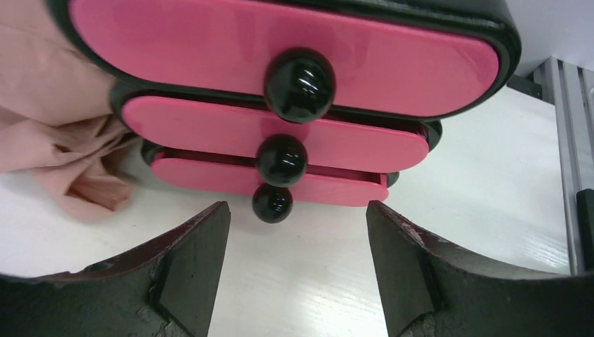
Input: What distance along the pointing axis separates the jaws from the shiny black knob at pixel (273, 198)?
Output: 1.5 inches.
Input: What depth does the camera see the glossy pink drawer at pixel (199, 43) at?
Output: 4.6 inches.
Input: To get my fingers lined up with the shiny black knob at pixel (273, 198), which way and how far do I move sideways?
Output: Left by 0.7 inches.
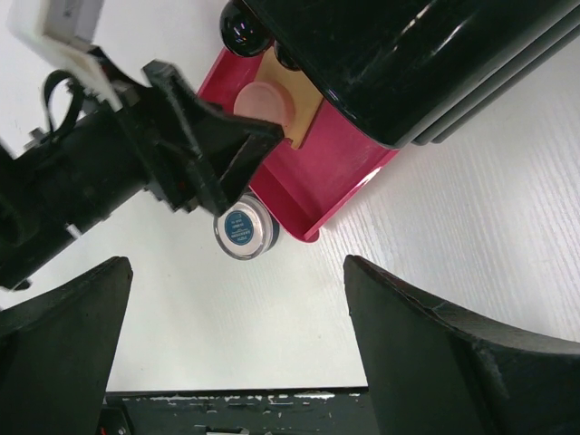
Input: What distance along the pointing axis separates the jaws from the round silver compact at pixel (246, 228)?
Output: 5.9 inches.
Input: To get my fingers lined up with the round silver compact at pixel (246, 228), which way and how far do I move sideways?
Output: Right by 0.4 inches.
